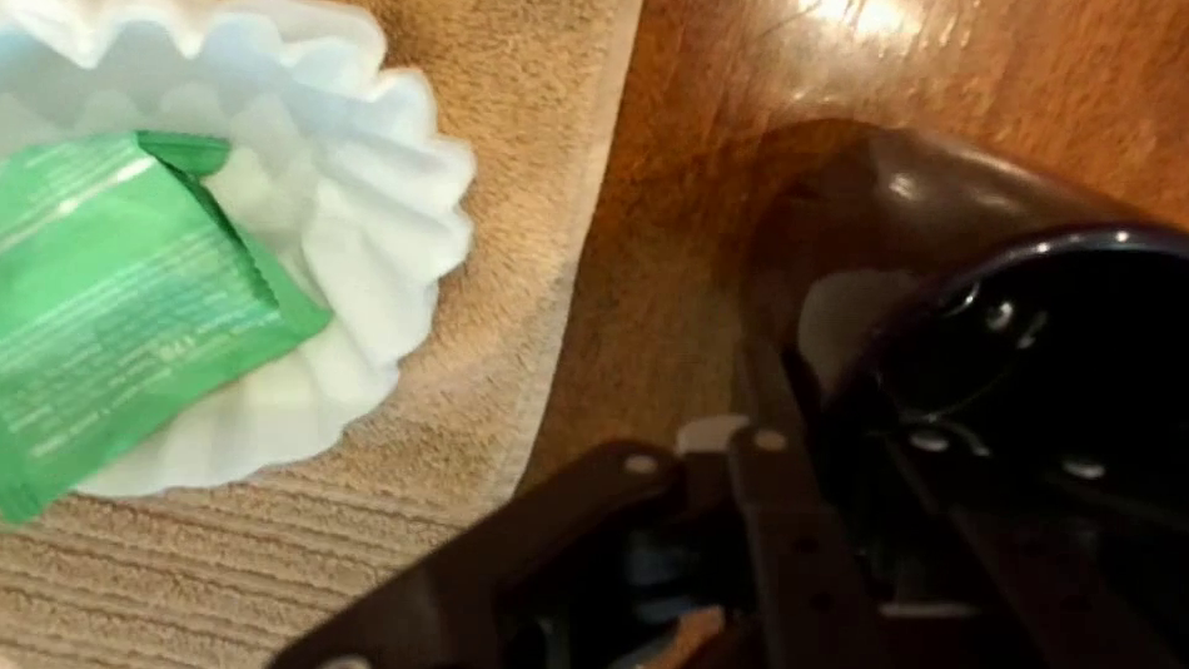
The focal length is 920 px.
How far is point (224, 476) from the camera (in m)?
0.23
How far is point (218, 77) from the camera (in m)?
0.23
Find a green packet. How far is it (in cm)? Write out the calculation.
Position in the image: (105, 291)
Edges: (6, 159), (168, 421)
Apparent span = √((168 − 6)² + (421 − 159)²) = 308 px
Real span ≈ 7.4 cm
Depth = focal length × real span / apparent span = 920 × 7.4 / 308 = 22.1 cm
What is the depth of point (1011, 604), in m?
0.09
